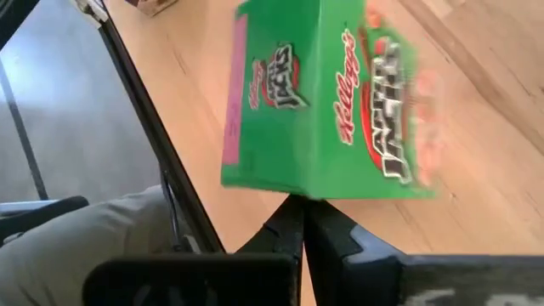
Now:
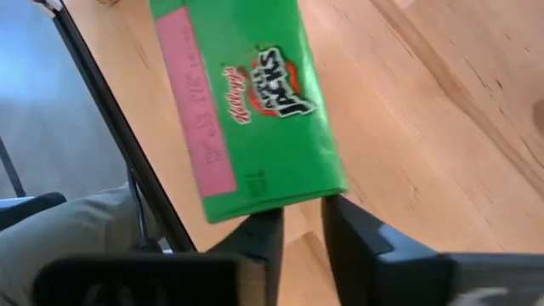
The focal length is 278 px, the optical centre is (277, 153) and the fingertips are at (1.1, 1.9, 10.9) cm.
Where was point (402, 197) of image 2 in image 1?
[441, 204]
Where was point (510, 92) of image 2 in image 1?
out of view
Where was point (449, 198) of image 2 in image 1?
[490, 206]
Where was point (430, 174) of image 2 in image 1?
[470, 181]
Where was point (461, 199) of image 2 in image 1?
[504, 208]
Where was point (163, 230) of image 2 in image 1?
[193, 230]
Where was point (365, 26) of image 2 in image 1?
[401, 33]
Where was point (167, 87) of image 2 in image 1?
[204, 91]
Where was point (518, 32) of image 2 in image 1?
out of view
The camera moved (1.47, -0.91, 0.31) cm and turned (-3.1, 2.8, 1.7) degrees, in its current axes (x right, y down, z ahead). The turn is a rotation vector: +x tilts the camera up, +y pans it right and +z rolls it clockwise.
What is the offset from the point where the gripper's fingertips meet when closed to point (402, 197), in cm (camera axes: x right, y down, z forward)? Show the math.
Same point in image 1: (441, 204)
Lens distortion: small
With the camera's turn undone = (441, 204) rotated by (3.1, -2.8, -1.7) degrees = (423, 183)
Shift in x = 423 - 402 = 21 px
Pixels from centre = 423 - 277 = 146 px
Depth = (focal length * move right - pixels from centre * move ahead) / shift = (278 * 1.47 - 146 * 0.31) / 21 = (408.66 - 45.26) / 21 = 363.4 / 21 = 17.3 cm
Right of the camera = (x - centre x) * depth / focal length = (402 - 277) * 17.3 / 278 = 7.8 cm
Down from the camera = (y - centre y) * depth / focal length = (197 - 153) * 17.3 / 278 = 2.7 cm
Offset = (right, down, depth) - fingertips = (7.8, 2.7, 17.3) - (1.1, 1.9, 10.9) = (6.7, 0.8, 6.4) cm
If I closed now, would that point be between the fingertips? no
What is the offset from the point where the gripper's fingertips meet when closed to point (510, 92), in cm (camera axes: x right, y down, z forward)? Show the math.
Same point in image 1: out of view, so can't triangulate
Depth by eye ≈ 16.0 cm
Right of the camera ≈ 13.6 cm
Down from the camera ≈ -3.6 cm
Offset = (right, down, depth) - fingertips = (13.6, -3.6, 16.0) - (1.1, 1.9, 10.9) = (12.5, -5.5, 5.1) cm
If I closed now, would that point be between the fingertips? no
